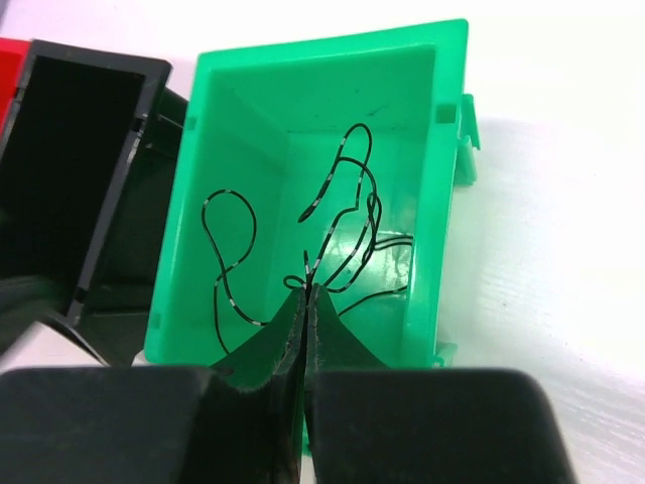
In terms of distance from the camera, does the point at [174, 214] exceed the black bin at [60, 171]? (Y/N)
N

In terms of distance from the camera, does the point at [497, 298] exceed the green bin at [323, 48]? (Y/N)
Y

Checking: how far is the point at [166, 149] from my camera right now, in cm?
20.8 centimetres

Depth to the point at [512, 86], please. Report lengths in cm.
19.9 centimetres

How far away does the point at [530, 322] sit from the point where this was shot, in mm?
181 millimetres

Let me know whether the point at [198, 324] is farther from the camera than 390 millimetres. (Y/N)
N

